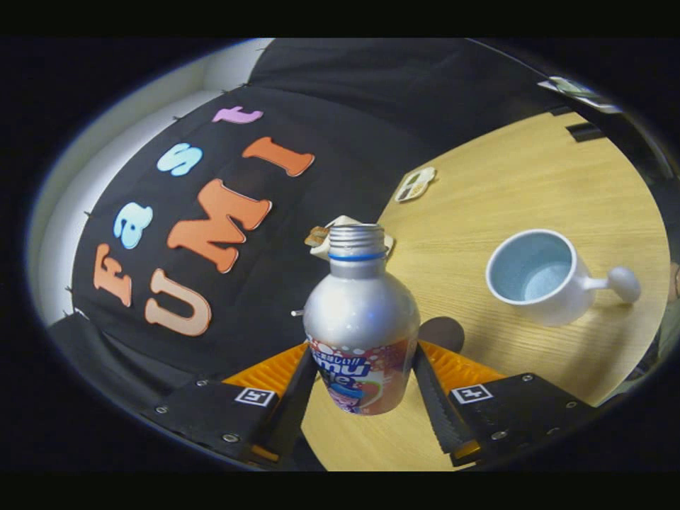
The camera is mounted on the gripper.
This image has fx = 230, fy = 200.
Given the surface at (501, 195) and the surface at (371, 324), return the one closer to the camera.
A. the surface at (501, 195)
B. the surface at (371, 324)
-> B
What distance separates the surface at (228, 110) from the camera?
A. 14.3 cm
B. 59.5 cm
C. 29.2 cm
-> B
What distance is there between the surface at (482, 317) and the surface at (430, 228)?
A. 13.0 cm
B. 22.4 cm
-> B
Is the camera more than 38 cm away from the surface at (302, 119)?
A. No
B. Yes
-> B
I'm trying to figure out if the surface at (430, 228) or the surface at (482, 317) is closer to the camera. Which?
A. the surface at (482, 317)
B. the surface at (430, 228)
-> A
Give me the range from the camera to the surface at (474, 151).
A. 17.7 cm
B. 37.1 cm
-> B
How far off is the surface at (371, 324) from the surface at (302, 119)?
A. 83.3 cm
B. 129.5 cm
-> A
